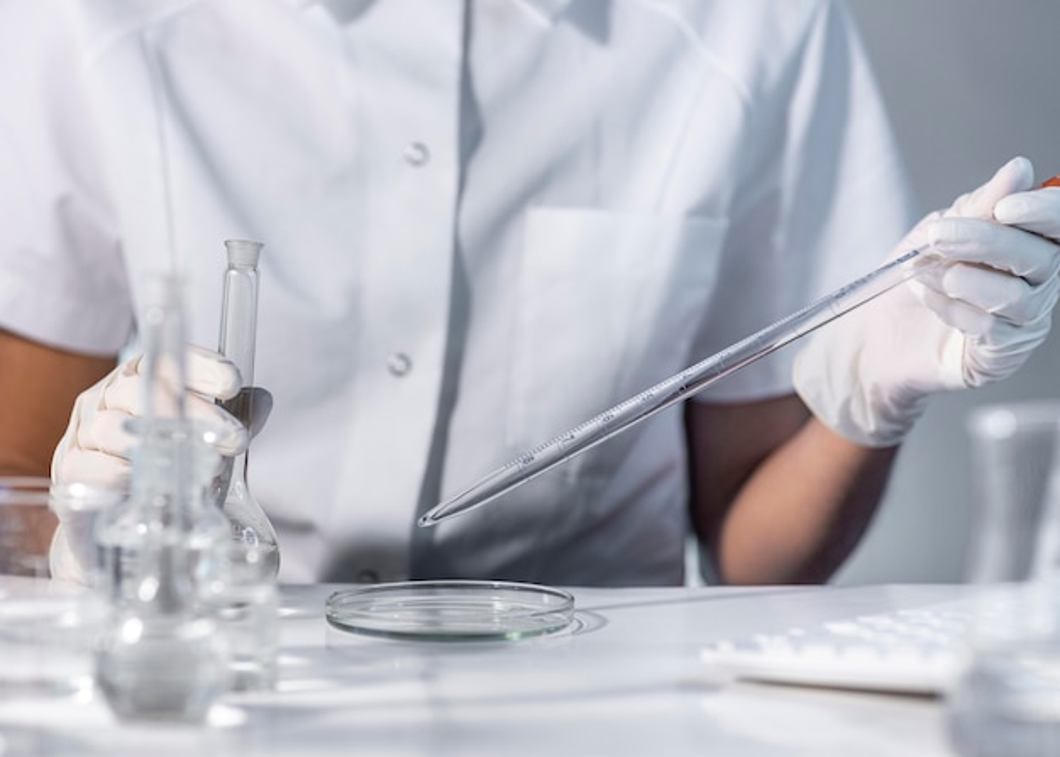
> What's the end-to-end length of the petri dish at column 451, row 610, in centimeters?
Along its longest axis, the petri dish at column 451, row 610 measures 9.7 cm.
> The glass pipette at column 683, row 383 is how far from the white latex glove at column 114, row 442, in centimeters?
The distance of the white latex glove at column 114, row 442 from the glass pipette at column 683, row 383 is about 23.9 cm.
